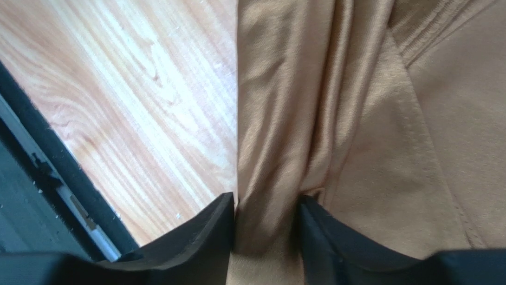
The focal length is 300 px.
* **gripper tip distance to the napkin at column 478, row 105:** 10.1 centimetres.
